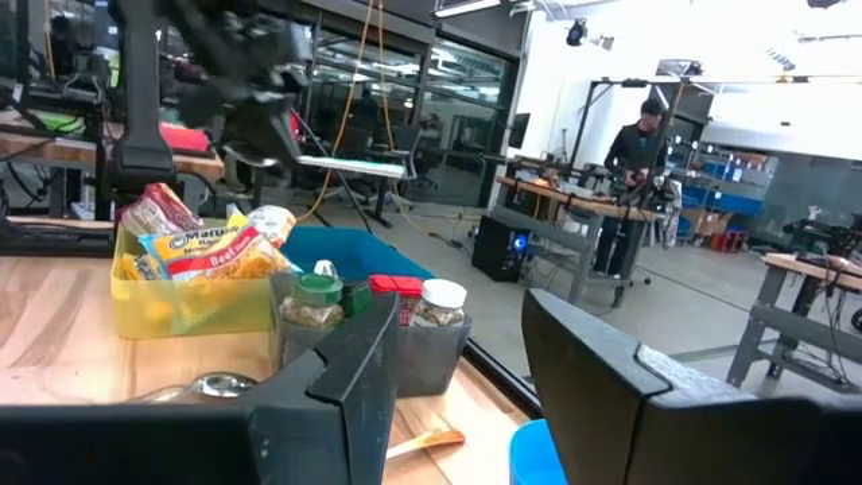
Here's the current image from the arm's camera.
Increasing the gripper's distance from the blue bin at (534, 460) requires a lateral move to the left.
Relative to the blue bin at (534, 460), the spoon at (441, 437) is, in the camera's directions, 0.073 m to the left, 0.002 m up and 0.036 m forward.
